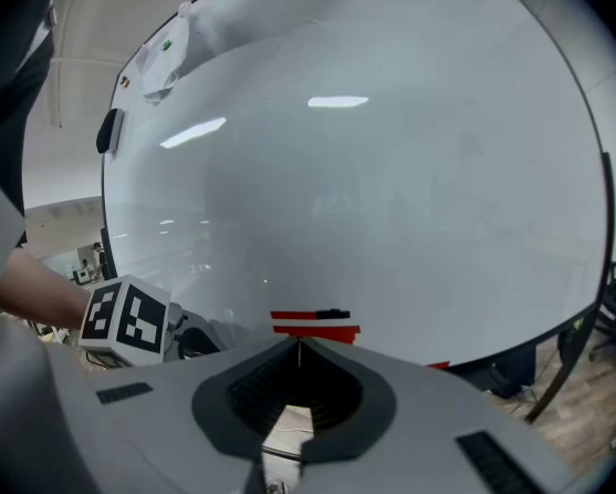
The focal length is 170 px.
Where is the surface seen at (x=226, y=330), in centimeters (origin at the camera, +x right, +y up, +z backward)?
(-12.1, -12.4, -21.5)

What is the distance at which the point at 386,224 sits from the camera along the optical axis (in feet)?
0.49

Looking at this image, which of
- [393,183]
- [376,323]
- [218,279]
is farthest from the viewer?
[218,279]

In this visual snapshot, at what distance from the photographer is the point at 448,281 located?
0.463ft

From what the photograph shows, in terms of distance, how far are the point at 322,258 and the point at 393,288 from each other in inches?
3.06

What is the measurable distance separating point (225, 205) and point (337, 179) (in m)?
0.13

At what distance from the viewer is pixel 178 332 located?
165 mm

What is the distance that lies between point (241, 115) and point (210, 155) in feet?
0.20

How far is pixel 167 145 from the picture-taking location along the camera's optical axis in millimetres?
189

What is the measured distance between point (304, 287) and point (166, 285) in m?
0.25

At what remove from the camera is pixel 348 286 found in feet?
0.54

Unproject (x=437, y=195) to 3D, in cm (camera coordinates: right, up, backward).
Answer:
(12.1, 4.9, -13.3)

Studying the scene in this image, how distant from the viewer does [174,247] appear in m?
0.21

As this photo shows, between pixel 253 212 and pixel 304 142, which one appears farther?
pixel 253 212

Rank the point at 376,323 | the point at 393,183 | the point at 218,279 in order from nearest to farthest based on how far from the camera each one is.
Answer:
the point at 393,183, the point at 376,323, the point at 218,279

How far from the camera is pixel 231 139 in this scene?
0.547 ft

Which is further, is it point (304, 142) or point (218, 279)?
point (218, 279)

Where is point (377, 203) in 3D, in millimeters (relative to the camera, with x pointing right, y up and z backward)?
(64, 40, -147)

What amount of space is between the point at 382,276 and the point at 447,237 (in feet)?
0.24

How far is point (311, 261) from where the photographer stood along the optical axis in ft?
0.56

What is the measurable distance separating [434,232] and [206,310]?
305mm

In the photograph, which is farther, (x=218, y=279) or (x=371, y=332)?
(x=218, y=279)

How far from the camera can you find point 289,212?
0.17 m
